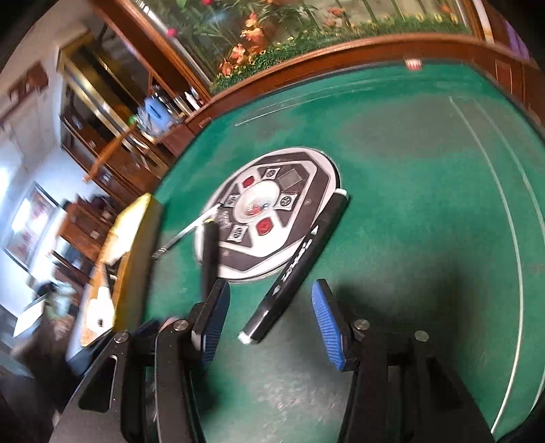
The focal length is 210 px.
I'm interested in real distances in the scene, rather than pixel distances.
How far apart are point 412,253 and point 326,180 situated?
118 mm

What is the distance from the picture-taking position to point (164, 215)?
38.4 centimetres

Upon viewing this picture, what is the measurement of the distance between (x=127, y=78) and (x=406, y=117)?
2600mm

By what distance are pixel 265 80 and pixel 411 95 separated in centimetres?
109.0

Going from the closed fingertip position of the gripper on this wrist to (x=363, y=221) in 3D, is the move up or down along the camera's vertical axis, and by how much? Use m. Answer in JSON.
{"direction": "up", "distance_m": 0.043}

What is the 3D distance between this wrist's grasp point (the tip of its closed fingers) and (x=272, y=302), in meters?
0.03

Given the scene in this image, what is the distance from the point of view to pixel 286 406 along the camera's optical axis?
106mm

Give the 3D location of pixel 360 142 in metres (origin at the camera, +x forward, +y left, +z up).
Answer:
(0.219, -0.107, 0.103)

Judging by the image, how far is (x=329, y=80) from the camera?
1.287 feet

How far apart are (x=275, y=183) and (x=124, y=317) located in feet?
0.88

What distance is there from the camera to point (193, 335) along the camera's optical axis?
69mm

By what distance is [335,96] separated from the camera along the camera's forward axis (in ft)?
1.07

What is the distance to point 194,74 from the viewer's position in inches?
43.96

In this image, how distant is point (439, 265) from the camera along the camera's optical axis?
110mm

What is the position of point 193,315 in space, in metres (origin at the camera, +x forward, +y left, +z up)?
(0.083, 0.034, -0.038)

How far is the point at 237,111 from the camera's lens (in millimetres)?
562

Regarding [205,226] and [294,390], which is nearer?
[294,390]

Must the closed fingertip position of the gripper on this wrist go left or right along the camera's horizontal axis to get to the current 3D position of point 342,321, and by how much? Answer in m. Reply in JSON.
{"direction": "right", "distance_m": 0.029}

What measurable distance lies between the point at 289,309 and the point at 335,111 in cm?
30.1

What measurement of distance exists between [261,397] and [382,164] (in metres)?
0.23

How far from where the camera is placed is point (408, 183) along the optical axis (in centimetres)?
15.7

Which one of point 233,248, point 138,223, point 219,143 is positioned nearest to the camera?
point 233,248

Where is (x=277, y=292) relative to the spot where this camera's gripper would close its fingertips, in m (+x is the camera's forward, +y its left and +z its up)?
(0.022, -0.004, -0.011)

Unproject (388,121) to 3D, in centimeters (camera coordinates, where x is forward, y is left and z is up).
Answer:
(21.6, -15.3, 14.0)

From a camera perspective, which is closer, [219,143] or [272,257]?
[272,257]

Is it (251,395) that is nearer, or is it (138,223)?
(251,395)

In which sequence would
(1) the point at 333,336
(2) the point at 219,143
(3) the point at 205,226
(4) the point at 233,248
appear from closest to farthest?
(1) the point at 333,336 < (4) the point at 233,248 < (3) the point at 205,226 < (2) the point at 219,143
